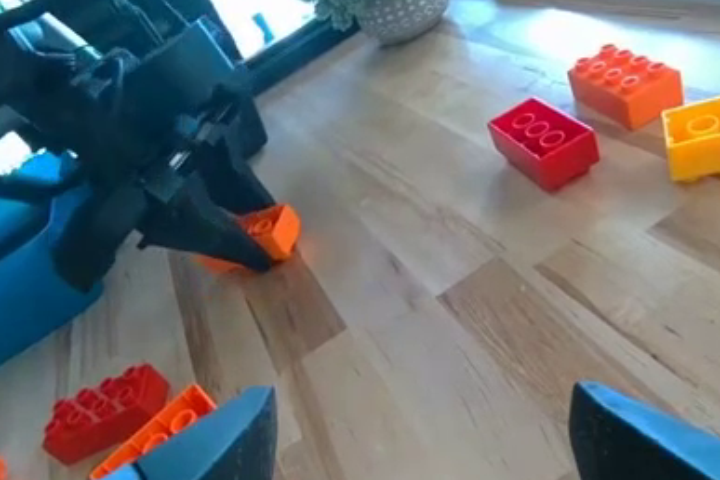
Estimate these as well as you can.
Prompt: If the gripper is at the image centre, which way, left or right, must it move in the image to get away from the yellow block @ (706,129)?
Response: Left.

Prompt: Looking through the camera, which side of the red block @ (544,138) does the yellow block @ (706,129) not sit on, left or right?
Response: Left.

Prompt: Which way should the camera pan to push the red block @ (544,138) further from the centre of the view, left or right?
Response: Left.

